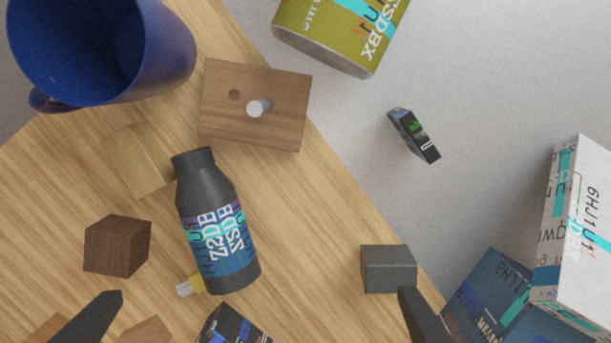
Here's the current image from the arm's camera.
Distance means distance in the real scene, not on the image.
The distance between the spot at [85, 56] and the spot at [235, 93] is 4.0 inches.
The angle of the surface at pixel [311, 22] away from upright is 73°.
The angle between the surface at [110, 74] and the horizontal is 84°.
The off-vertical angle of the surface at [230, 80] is 90°.
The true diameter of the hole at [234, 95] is 0.3 inches.
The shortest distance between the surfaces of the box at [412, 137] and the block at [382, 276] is 3.1 inches.
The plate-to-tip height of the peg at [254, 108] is 2.1 inches.
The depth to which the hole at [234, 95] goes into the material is 0.2 inches.
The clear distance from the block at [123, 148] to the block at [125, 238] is 1.0 inches.
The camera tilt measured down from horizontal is 77°.
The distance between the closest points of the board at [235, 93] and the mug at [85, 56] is 0.4 inches.
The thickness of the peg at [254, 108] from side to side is 0.4 inches.
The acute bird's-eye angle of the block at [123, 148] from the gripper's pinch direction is 62°.
